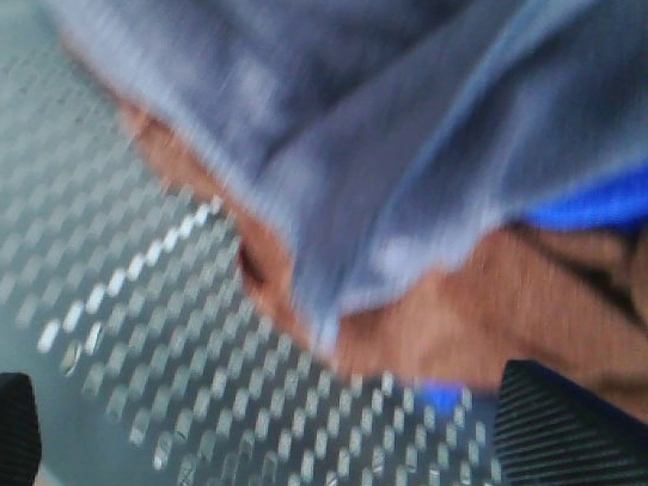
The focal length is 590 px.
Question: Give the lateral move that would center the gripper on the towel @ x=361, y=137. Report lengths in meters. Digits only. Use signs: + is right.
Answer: +0.027

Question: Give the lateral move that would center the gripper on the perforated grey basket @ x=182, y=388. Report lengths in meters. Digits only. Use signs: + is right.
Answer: -0.029

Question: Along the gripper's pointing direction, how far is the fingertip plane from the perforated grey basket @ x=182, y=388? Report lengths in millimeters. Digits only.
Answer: 88

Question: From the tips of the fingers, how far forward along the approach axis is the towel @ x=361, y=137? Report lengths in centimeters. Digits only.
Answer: 5.7

